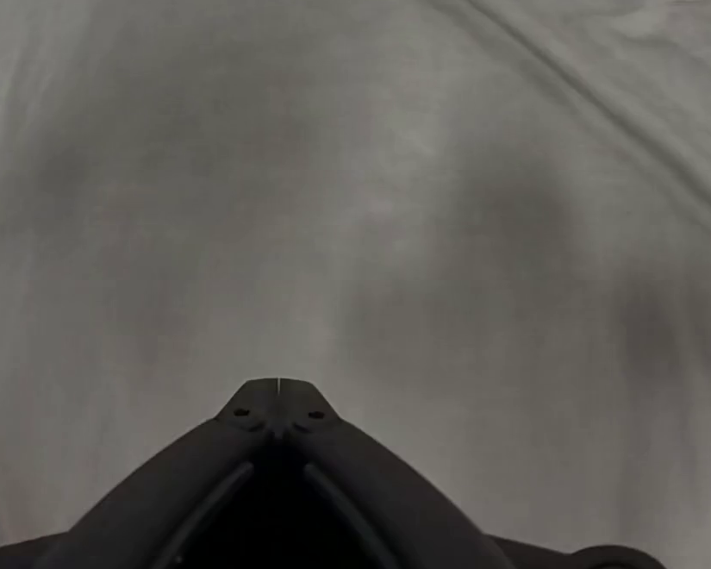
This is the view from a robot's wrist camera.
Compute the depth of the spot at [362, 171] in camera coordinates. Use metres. 0.213
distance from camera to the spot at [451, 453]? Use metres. 0.169
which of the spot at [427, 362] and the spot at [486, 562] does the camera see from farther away spot at [427, 362]
